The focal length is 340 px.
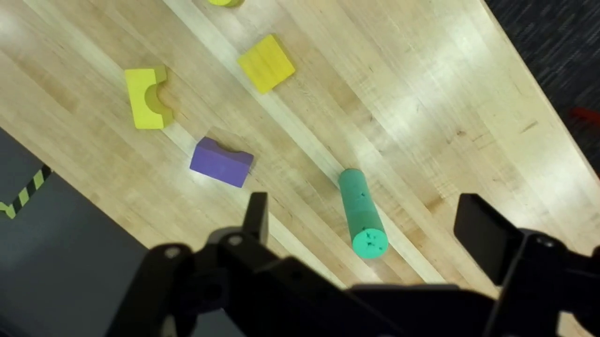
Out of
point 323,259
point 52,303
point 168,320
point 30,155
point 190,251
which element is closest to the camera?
point 168,320

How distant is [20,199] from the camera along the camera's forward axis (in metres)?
1.71

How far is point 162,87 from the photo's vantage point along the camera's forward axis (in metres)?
0.46

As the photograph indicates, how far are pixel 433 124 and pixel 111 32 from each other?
17.26 inches

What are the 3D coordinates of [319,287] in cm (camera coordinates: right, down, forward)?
(0.5, 3.0, 8.5)

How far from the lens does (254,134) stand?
1.587 feet

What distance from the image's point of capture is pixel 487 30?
42.0 centimetres

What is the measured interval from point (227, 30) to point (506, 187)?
446mm

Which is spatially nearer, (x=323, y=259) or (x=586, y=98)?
(x=323, y=259)

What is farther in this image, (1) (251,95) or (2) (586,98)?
(2) (586,98)

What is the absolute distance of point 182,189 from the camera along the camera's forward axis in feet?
1.72

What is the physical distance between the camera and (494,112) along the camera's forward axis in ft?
1.50

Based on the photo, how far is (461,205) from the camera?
0.16 metres

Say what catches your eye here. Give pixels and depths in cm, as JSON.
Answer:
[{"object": "purple arch block", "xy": [221, 162], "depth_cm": 45.9}, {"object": "upright green cylinder", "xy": [360, 201], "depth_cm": 40.9}, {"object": "yellow arch block", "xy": [143, 98], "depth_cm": 43.0}, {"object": "yellow cube", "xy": [266, 64], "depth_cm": 39.7}]

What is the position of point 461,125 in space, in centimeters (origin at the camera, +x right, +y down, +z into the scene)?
(21.9, -5.9, 46.7)

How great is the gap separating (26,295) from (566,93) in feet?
9.49

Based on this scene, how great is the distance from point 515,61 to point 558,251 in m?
0.41

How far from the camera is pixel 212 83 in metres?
0.46
